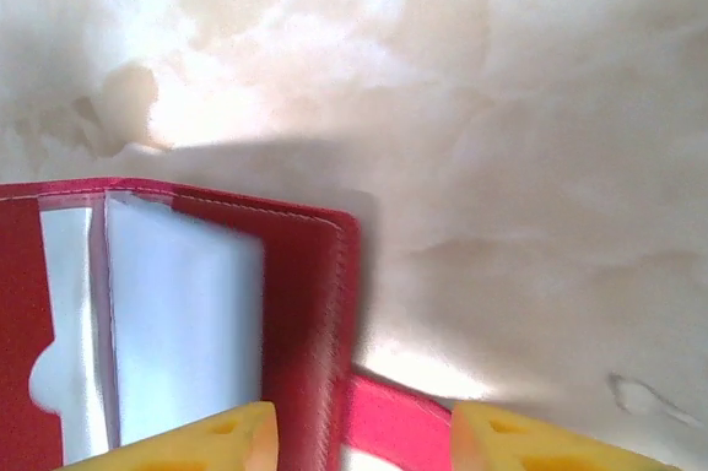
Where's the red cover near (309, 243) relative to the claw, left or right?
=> left
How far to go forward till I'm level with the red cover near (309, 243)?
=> 1.6 in
